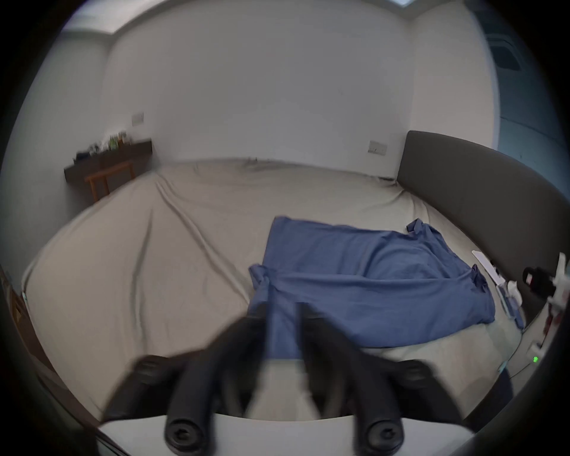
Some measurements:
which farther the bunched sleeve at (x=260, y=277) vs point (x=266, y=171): point (x=266, y=171)
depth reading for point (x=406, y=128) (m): 1.04
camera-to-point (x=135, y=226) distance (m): 0.37
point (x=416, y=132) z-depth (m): 0.92
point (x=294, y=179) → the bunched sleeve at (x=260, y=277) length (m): 0.67
